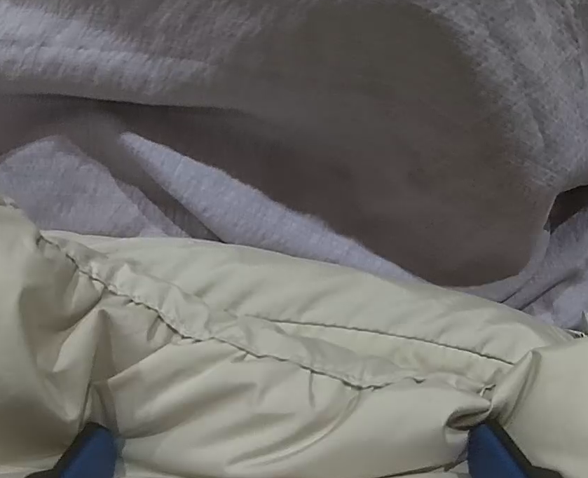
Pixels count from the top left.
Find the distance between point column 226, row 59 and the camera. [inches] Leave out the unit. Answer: 4.4
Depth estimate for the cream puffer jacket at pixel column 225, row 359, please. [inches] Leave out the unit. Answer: 3.9
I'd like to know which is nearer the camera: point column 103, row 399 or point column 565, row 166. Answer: point column 103, row 399
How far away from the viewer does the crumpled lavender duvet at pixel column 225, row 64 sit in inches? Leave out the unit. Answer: 4.4
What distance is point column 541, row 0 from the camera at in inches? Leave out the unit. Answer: 3.9
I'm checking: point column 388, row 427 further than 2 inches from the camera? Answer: yes
